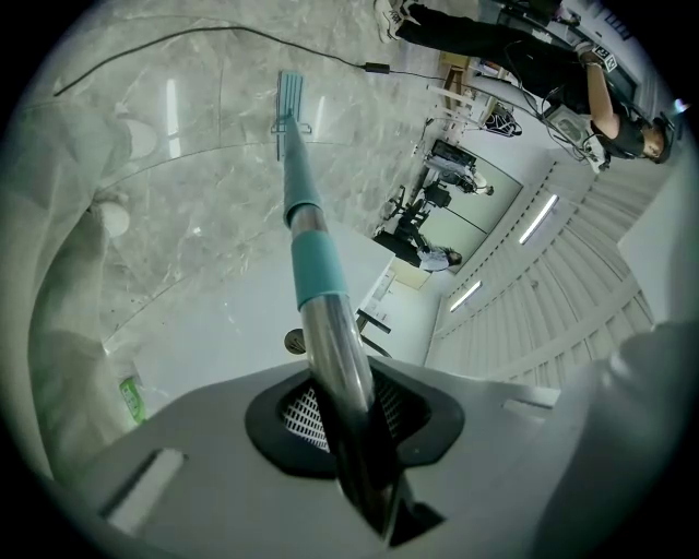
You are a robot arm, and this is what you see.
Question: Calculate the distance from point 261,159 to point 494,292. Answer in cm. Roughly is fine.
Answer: ~460 cm

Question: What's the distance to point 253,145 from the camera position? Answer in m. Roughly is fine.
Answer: ~0.44 m

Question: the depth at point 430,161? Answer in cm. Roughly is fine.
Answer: ~296 cm

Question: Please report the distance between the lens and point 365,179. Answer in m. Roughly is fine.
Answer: ~1.37 m

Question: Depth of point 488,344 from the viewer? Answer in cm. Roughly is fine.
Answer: ~252 cm

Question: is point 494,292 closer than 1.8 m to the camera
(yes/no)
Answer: no

